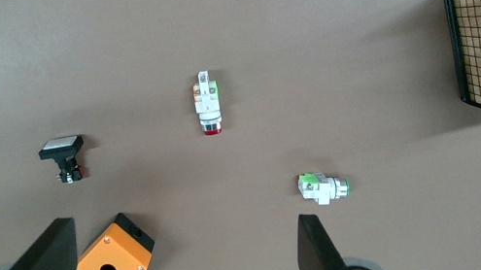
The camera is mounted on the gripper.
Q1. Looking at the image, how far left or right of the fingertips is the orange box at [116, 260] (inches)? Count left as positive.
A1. 4.6

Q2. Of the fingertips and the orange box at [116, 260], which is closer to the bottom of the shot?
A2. the orange box at [116, 260]

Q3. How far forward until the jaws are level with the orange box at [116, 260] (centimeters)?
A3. 30.5

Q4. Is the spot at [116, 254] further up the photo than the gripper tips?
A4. no

